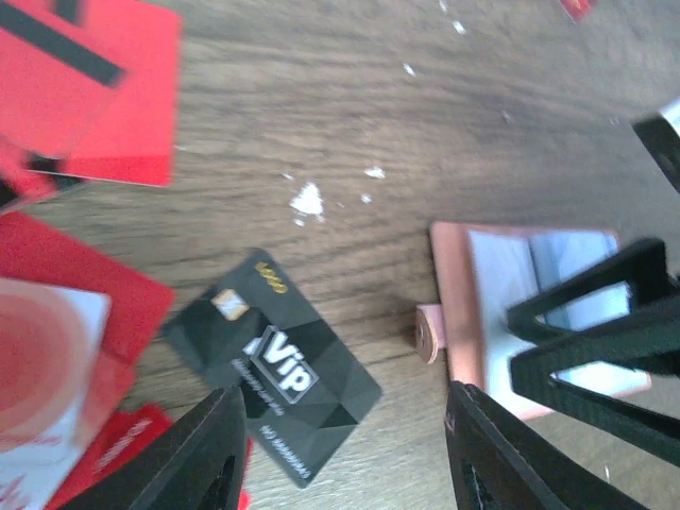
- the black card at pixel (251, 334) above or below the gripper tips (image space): above
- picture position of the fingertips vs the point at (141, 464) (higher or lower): higher
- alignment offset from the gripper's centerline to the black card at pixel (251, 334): left: 3.8cm and down: 2.7cm
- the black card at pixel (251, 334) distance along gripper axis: 6.9cm
